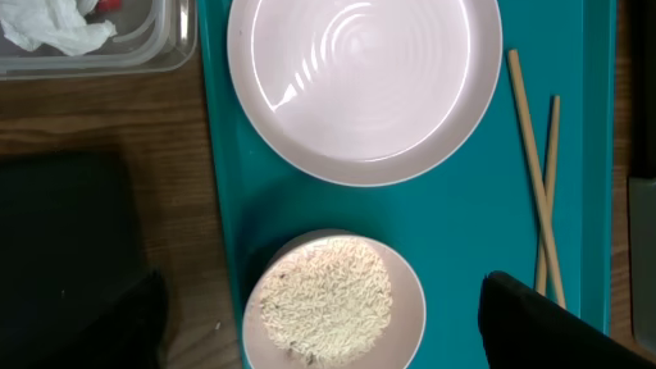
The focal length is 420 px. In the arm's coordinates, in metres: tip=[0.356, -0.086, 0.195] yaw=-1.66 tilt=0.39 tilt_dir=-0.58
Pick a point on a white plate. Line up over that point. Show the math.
White plate: at (365, 24)
Going straight down, the gripper lands at: (268, 157)
Offset right in the picture ≈ 0.066 m
Offset up in the picture ≈ 0.092 m
Picture right, in the arm's axes = (cos(yaw), sin(yaw)) = (cos(-1.66), sin(-1.66)) = (-0.089, -0.996)
Picture up, in the arm's axes = (-sin(yaw), cos(yaw)) = (0.996, -0.089)
Move = offset right · picture right + offset up · picture up = 0.066 · (-0.089, -0.996) + 0.092 · (0.996, -0.089) = (0.086, -0.074) m
Goal = tip + move = (0.356, -0.086) + (0.086, -0.074) = (0.442, -0.160) m
Length of the move = √(0.086² + (-0.074)²) = 0.113 m
Lined up before the move (within 0.02 m)? 0.113 ≥ 0.02, so no
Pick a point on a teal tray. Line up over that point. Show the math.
Teal tray: at (454, 217)
Going straight down, the gripper lands at: (268, 157)
Offset right in the picture ≈ 0.144 m
Offset up in the picture ≈ -0.049 m
Picture right, in the arm's axes = (cos(yaw), sin(yaw)) = (cos(-1.66), sin(-1.66)) = (-0.089, -0.996)
Picture up, in the arm's axes = (-sin(yaw), cos(yaw)) = (0.996, -0.089)
Move = offset right · picture right + offset up · picture up = 0.144 · (-0.089, -0.996) + (-0.049) · (0.996, -0.089) = (-0.062, -0.139) m
Goal = tip + move = (0.356, -0.086) + (-0.062, -0.139) = (0.294, -0.225) m
Length of the move = √((-0.062)² + (-0.139)²) = 0.152 m
Lined up before the move (within 0.02 m)? 0.152 ≥ 0.02, so no
